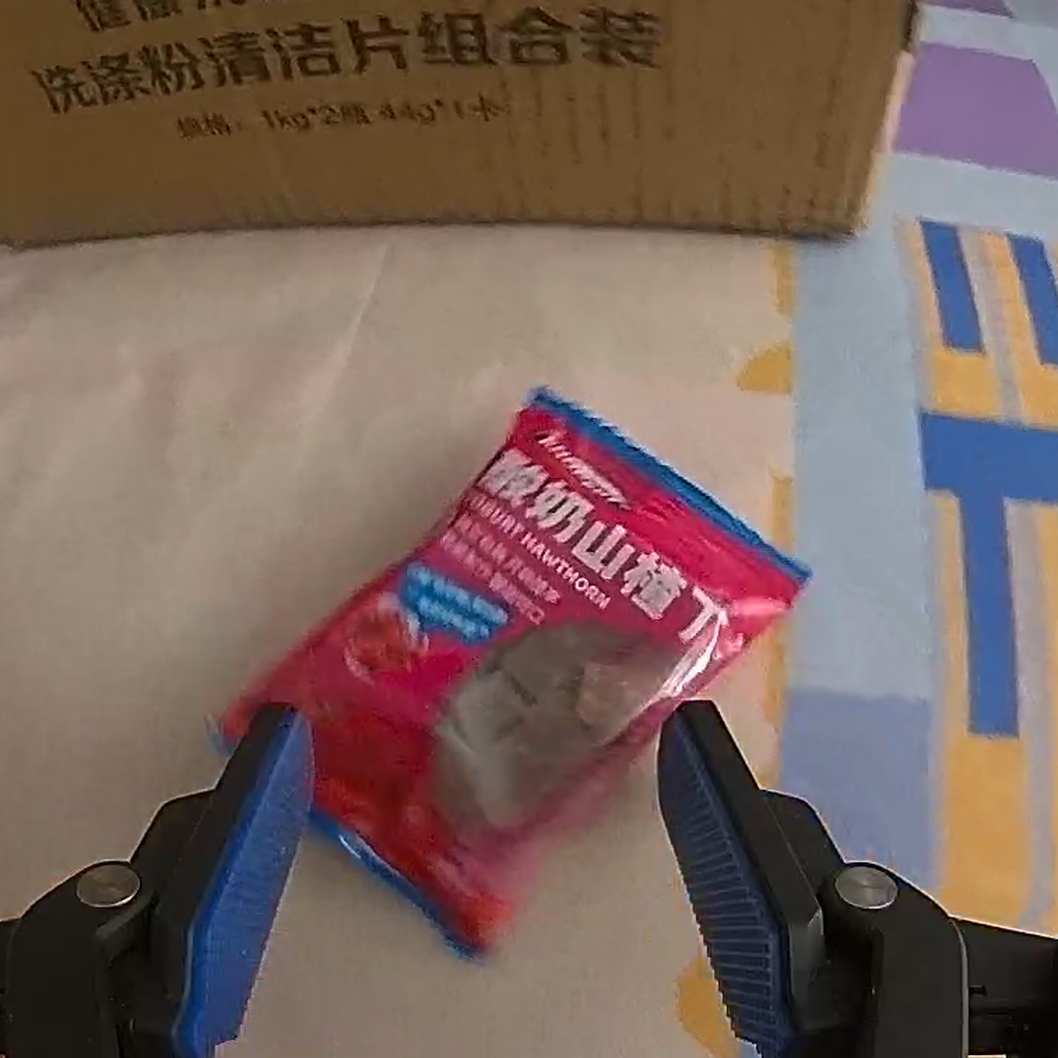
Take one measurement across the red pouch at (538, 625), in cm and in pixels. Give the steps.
Actual size ≈ 7.6 cm
Edges: (345, 844), (674, 473)
Apparent size = √((674 − 345)² + (844 − 473)²) = 496 px
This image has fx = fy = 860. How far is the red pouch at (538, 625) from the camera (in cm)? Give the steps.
Depth = focal length × actual size ÷ apparent size = 860 × 7.6 ÷ 496 = 13.2 cm
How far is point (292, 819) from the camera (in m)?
0.103
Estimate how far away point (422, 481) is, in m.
0.157
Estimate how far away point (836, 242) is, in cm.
17.1
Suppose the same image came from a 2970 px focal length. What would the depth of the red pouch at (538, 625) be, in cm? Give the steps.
Depth = focal length × actual size ÷ apparent size = 2970 × 7.6 ÷ 496 = 45.5 cm
